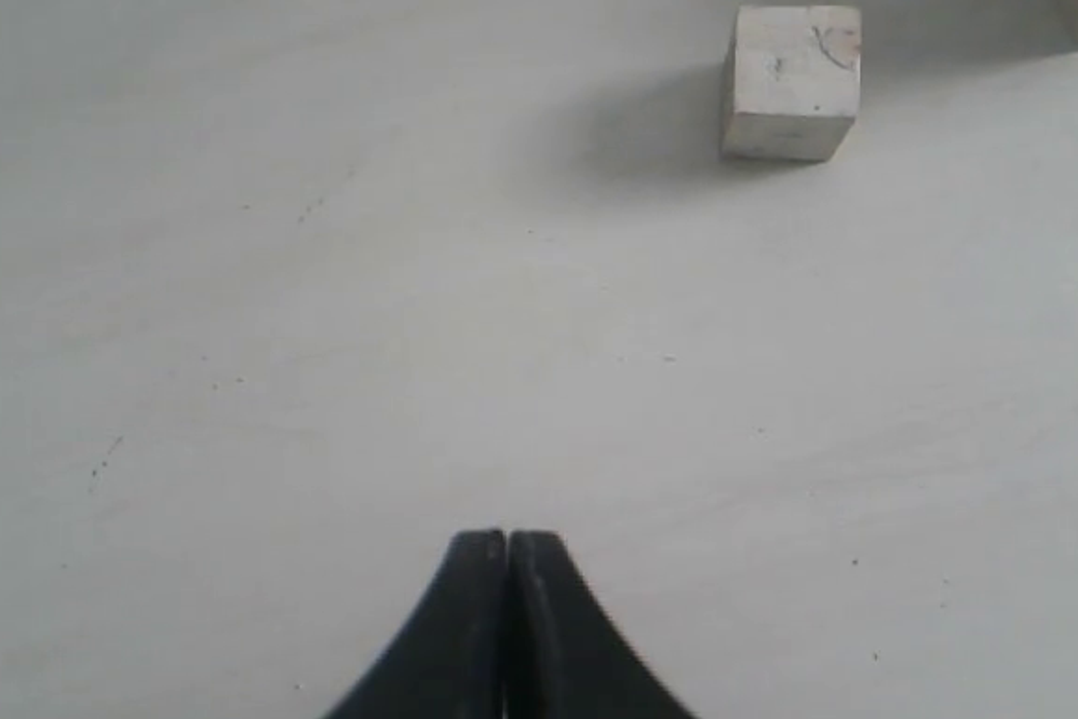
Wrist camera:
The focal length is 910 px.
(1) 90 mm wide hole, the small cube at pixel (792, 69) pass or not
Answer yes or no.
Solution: yes
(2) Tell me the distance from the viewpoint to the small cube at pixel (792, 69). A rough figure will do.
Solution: 12 in
